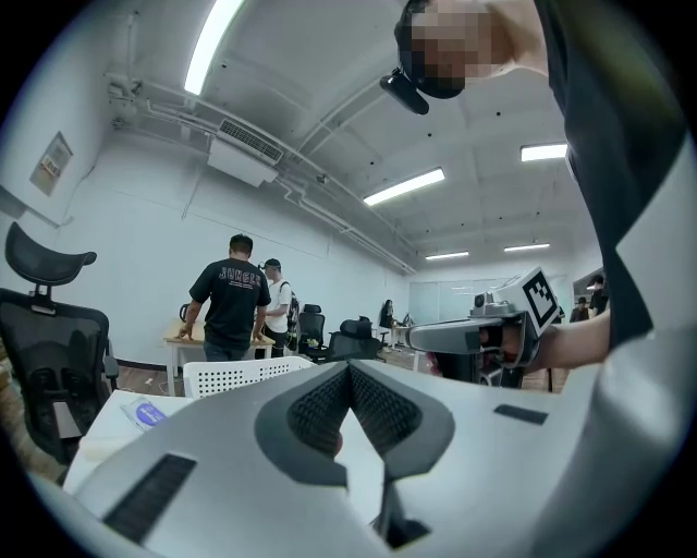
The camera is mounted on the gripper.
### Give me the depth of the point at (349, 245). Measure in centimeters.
Approx. 391.2 centimeters

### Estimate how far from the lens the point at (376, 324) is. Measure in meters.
Approx. 4.579 meters

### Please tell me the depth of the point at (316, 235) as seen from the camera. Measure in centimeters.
Approx. 322.4 centimeters

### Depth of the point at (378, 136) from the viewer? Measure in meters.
Approx. 1.986 meters

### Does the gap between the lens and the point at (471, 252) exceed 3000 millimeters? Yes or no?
Yes

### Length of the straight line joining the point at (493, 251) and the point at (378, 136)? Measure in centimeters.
Approx. 476.6 centimeters

